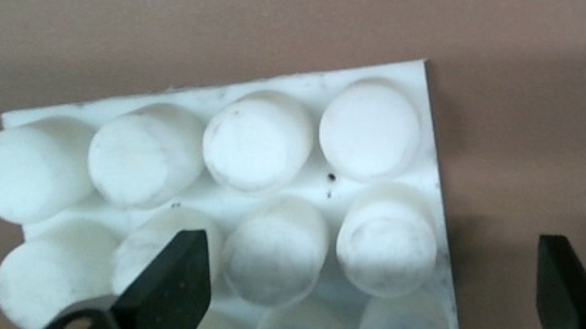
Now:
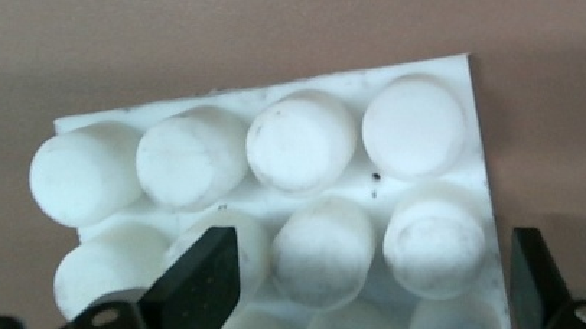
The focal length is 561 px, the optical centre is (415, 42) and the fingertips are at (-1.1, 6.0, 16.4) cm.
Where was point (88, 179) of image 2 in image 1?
[37, 175]
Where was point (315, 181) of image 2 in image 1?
[271, 180]
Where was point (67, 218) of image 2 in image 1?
[12, 215]
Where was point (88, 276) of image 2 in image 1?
[33, 274]
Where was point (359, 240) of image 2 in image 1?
[313, 239]
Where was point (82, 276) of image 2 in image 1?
[27, 274]
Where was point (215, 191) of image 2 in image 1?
[170, 189]
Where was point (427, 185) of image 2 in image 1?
[381, 186]
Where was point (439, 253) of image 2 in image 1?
[391, 252]
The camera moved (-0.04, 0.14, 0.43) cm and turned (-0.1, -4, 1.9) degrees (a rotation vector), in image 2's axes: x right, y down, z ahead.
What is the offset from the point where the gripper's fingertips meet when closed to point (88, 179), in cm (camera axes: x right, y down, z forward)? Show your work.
Match in image 1: (37, 175)
Lens distortion: small
Without the rotation = (37, 175) rotated by (0.1, 4, -1.9) degrees = (96, 180)
Parallax in x = 96 − 88 = 8 px, too small to triangulate
Depth by eye ≈ 15.2 cm
Right of the camera ≈ -9.0 cm
Down from the camera ≈ 3.8 cm
Offset = (right, down, depth) − fingertips = (-9.0, 3.8, 15.2) − (-1.1, 6.0, 16.4) = (-7.9, -2.2, -1.2) cm
Would the fingertips close on that exact spot? no
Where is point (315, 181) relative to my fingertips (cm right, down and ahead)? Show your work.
Match in image 1: (271, 180)
Lens distortion: small
Without the rotation = (271, 180) rotated by (0.1, 4, -1.9) degrees = (317, 181)
Parallax in x = 317 − 315 = 2 px, too small to triangulate
Depth by eye ≈ 14.7 cm
Right of the camera = (x − centre x) × depth / focal length = (315 − 415) × 14.7 / 561 = -2.6 cm
Down from the camera = (y − centre y) × depth / focal length = (181 − 42) × 14.7 / 561 = 3.6 cm
Offset = (right, down, depth) − fingertips = (-2.6, 3.6, 14.7) − (-1.1, 6.0, 16.4) = (-1.5, -2.4, -1.7) cm
Would the fingertips close on that exact spot? no
